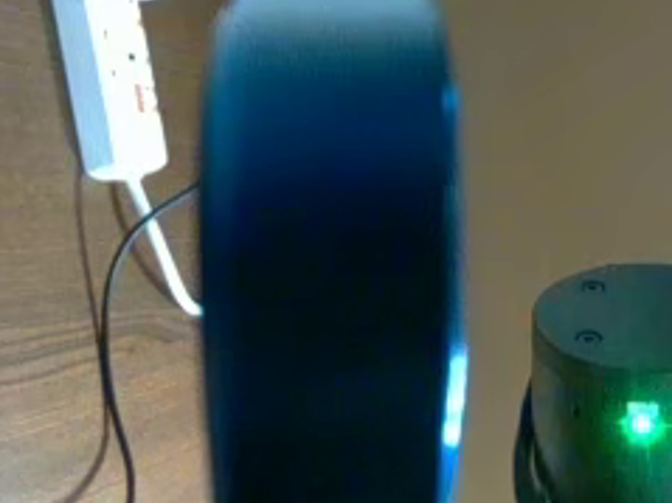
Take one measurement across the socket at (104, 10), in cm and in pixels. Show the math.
Real span ≈ 5.3 cm
Edge pixels: (54, 20), (137, 4)
Span in the image = √((137 − 54)² + (20 − 4)²) = 85 px
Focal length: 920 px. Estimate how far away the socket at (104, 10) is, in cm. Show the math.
Distance from the camera = focal length × real span ÷ span in the image = 920 × 5.3 ÷ 85 = 57.4 cm
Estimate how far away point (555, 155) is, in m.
0.862
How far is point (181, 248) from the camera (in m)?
0.629
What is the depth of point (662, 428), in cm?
21.5
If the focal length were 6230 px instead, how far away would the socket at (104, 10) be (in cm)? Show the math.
Distance from the camera = focal length × real span ÷ span in the image = 6230 × 5.3 ÷ 85 = 388.5 cm
